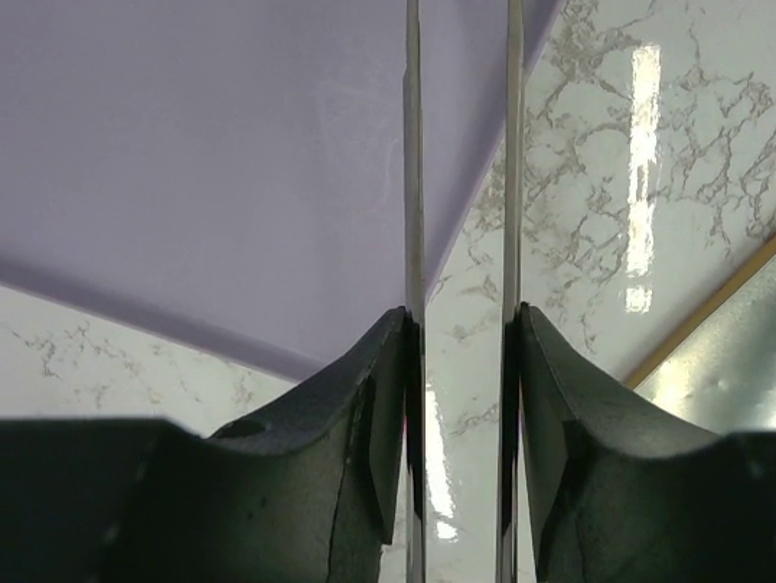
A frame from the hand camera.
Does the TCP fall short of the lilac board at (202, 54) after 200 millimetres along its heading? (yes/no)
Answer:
no
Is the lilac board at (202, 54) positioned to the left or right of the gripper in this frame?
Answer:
left
